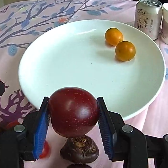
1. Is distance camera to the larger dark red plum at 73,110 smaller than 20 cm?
yes
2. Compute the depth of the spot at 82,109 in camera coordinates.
9.9 cm
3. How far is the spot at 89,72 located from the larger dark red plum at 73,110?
16.6 cm
